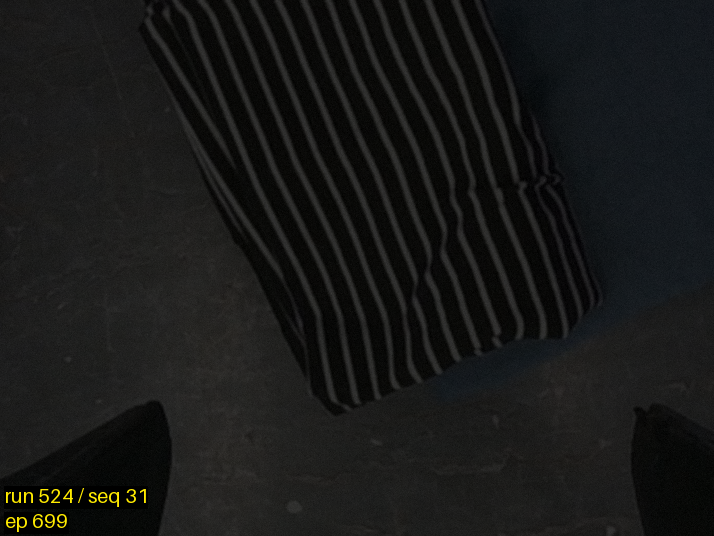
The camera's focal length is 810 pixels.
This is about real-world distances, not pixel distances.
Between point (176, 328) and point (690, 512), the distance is 32.0 centimeters.
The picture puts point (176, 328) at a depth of 40.4 centimeters.
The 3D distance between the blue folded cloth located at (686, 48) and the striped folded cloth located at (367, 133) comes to 13.6 centimeters.
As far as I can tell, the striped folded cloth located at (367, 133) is 33.6 centimeters from the camera.
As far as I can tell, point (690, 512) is 11.5 centimeters from the camera.
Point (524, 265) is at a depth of 31.9 centimeters.
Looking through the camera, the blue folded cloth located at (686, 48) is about 33.2 centimeters away.
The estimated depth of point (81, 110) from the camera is 40.1 centimeters.
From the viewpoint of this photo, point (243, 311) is 39.8 centimeters away.
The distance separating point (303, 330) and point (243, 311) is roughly 5.5 centimeters.
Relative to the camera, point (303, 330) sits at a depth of 35.4 centimeters.
